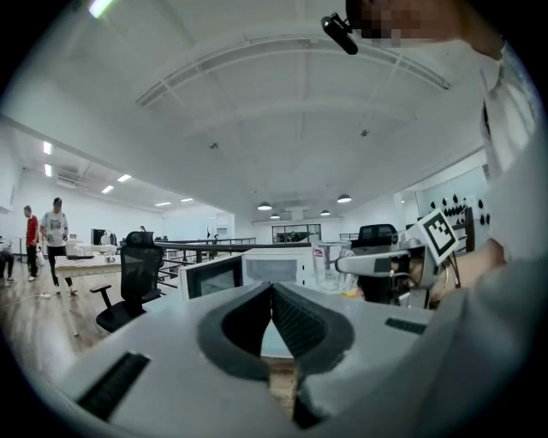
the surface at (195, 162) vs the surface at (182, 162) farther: surface at (195, 162)
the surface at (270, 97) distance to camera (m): 1.99
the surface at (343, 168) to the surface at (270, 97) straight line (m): 3.79
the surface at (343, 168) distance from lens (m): 4.51
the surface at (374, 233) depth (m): 0.93
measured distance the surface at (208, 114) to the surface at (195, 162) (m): 1.34
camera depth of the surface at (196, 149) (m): 2.95
